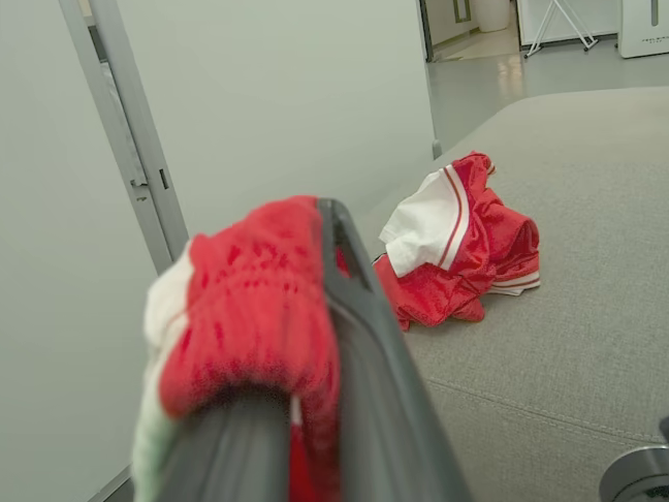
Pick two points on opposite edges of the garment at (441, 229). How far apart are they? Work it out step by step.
Physical span ≈ 14.2 cm
Edges: (418, 189), (480, 295)
Span in the image = √((480 − 418)² + (295 − 189)²) = 123 px
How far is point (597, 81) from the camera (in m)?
2.557
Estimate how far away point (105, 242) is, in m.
0.775
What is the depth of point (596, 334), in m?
0.456
